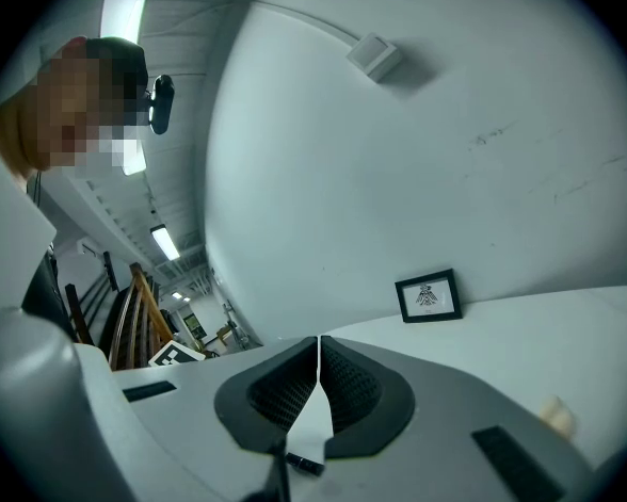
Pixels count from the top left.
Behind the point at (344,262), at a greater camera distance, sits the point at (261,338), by 70.6 in.
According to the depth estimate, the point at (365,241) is 17.2 in from the camera.
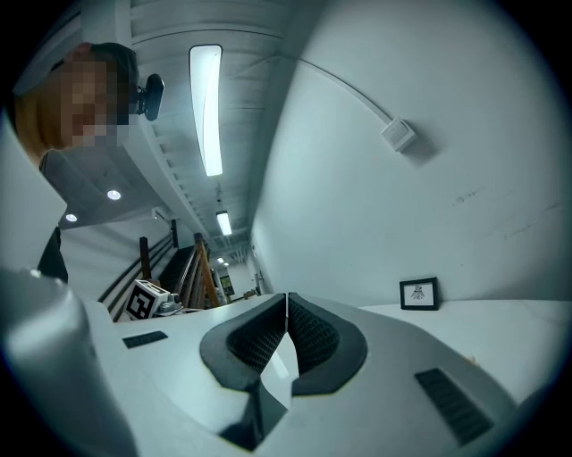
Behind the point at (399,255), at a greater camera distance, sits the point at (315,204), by 16.6 in.
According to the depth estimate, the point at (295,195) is 41.4 in from the camera.
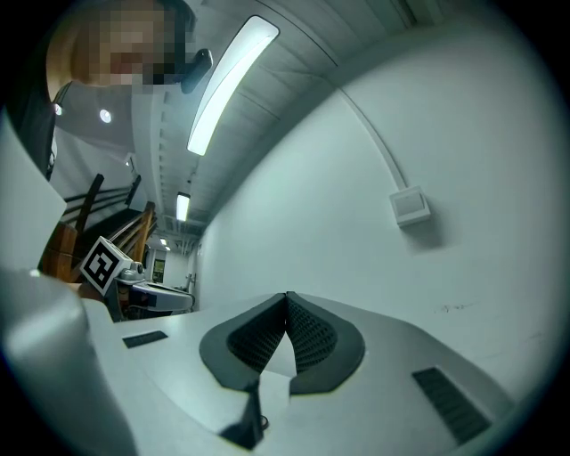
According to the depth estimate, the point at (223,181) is 78.7 in from the camera.
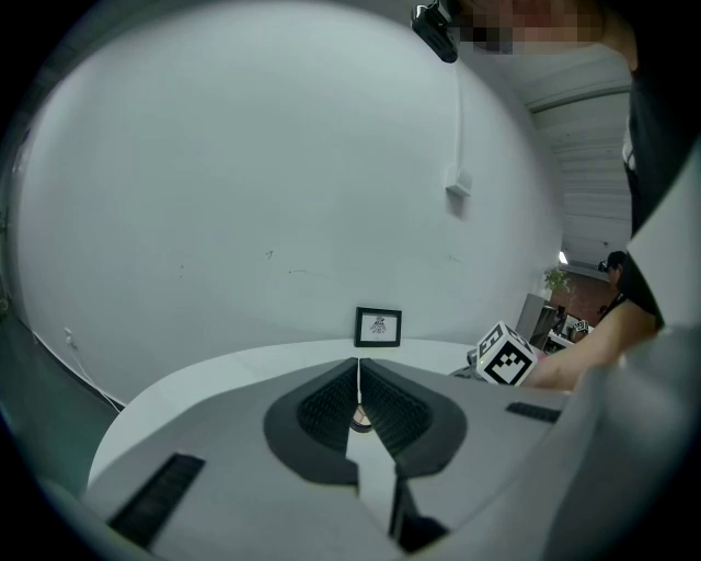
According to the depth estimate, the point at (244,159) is 12.2 in from the camera.
